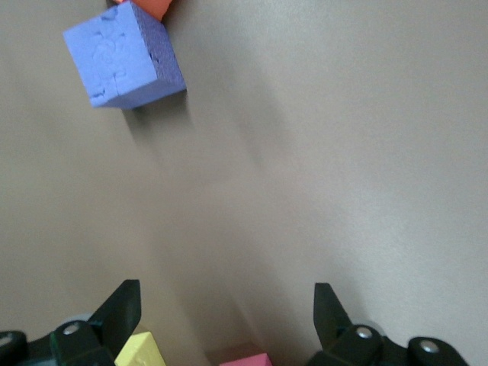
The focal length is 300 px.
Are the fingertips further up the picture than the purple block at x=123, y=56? no
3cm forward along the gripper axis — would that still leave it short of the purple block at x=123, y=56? yes
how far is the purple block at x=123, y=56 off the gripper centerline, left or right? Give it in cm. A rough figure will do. left: 8cm
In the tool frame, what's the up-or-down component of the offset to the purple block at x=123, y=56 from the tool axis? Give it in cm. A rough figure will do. up: 15cm
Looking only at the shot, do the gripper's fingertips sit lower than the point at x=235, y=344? no
